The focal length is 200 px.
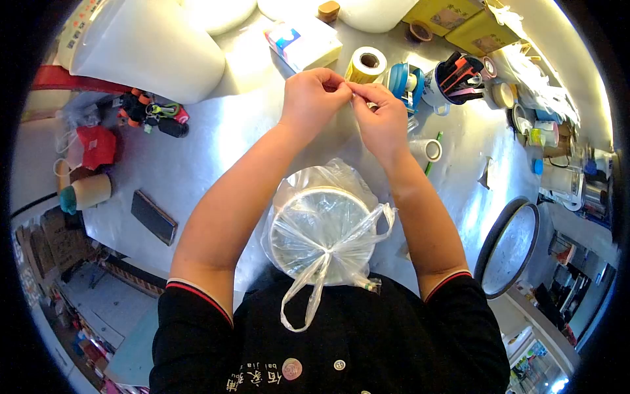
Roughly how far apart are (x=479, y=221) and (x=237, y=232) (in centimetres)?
58.2

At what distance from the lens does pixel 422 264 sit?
0.271m

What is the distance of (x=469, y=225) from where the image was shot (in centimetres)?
42.4

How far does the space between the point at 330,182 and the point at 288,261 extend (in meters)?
0.101

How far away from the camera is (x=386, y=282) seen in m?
0.435

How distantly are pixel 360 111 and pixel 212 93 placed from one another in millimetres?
318

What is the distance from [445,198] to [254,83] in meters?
0.491

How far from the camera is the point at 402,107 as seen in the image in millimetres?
220

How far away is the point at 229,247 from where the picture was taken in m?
0.209

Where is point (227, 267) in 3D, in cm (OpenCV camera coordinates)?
(-10.5, 7.9, 21.3)

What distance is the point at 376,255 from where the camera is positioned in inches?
17.39

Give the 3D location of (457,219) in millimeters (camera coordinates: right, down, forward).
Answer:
(357, 48, 419)

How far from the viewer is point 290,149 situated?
225 millimetres

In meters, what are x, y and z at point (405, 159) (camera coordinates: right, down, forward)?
(0.114, -0.053, 0.237)

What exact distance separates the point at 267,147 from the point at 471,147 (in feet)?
1.649

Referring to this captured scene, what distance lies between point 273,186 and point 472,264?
61.8 cm

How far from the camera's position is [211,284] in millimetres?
189

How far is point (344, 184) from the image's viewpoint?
0.246 metres
